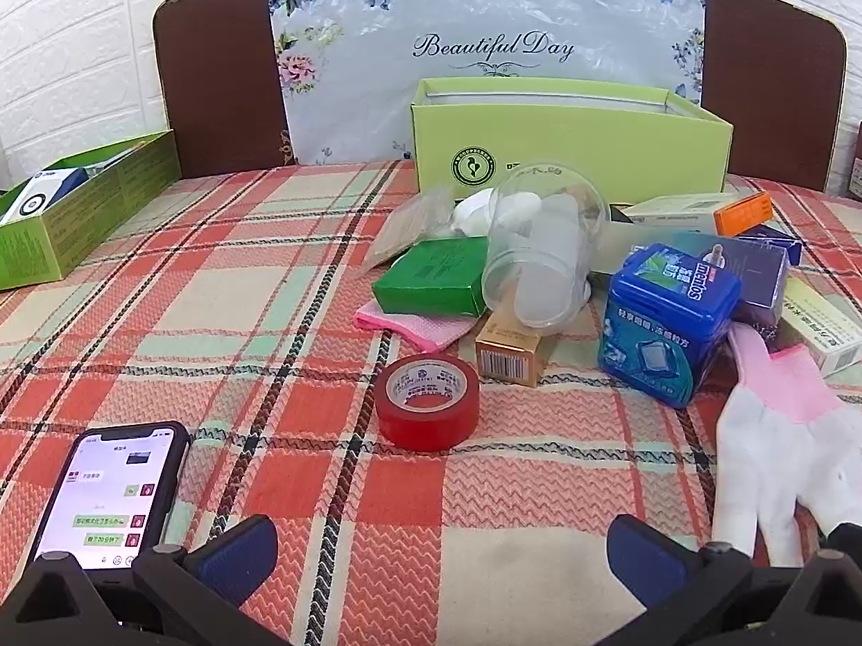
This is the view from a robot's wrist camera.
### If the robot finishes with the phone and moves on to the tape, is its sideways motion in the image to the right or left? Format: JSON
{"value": "right"}

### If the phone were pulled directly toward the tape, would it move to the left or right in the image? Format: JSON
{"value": "right"}

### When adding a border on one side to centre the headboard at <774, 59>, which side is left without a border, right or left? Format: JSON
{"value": "left"}

